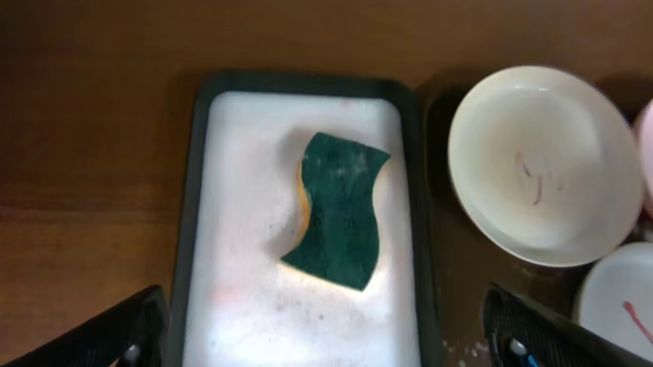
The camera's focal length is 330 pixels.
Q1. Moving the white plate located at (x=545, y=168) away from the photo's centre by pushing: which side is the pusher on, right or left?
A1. left

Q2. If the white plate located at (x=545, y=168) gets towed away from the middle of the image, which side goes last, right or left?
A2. left

